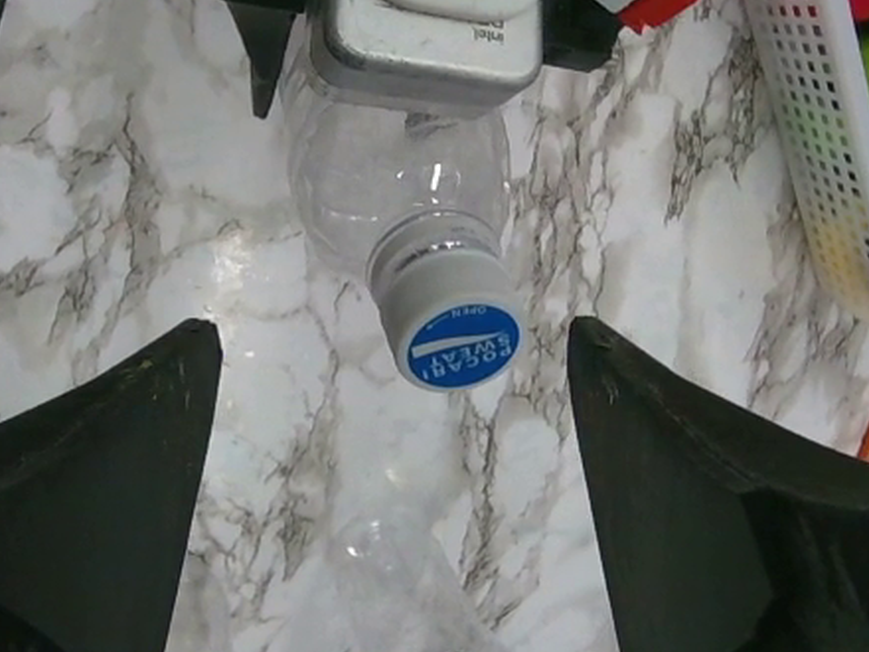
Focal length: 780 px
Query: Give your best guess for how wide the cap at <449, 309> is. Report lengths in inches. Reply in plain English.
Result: To fit around the cap at <449, 309>, the fingers should spread 1.1in.
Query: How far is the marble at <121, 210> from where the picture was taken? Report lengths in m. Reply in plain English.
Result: The z-distance from the camera to the marble at <121, 210> is 0.374m.
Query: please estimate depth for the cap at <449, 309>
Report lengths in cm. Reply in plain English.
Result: Seen from the camera, the cap at <449, 309> lies at a depth of 15.6cm.
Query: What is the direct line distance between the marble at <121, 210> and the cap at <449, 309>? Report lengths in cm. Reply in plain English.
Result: The distance from the marble at <121, 210> to the cap at <449, 309> is 26.7cm.
